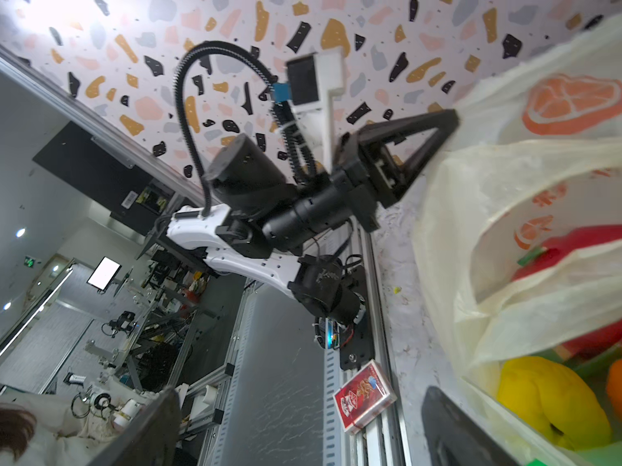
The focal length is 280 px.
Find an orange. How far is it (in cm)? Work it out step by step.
Position in the image: (569, 103)
Opposite edges: (575, 77), (575, 133)
Size in pixels = 133 − 77 = 56 px
Actual size ≈ 3.1 cm
Depth = focal length × actual size / size in pixels = 280 × 3.1 / 56 = 15.5 cm
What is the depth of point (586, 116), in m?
0.162
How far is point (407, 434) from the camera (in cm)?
35.9
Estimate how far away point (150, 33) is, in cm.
55.3
